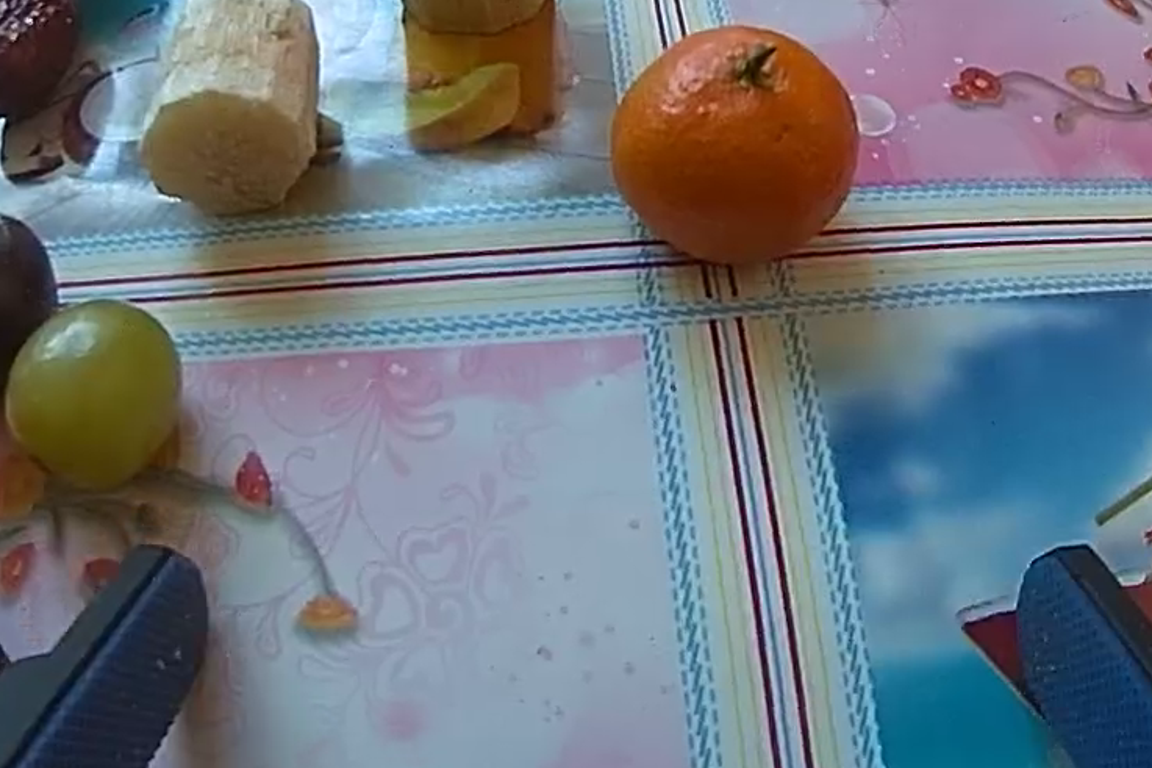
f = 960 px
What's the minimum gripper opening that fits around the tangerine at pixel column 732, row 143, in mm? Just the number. 31
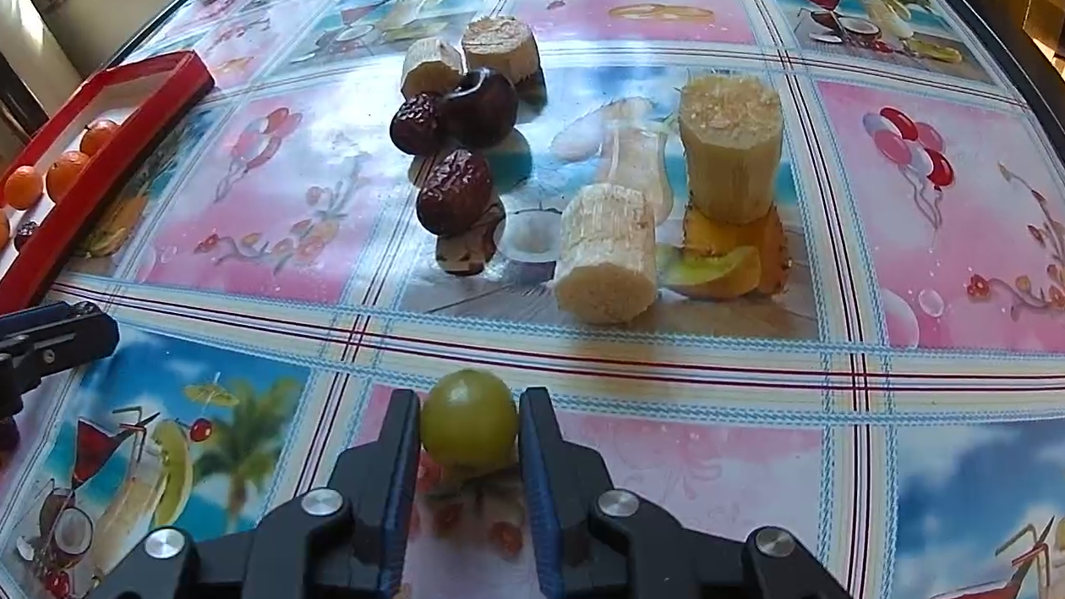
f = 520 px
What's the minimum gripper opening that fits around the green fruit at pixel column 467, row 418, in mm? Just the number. 21
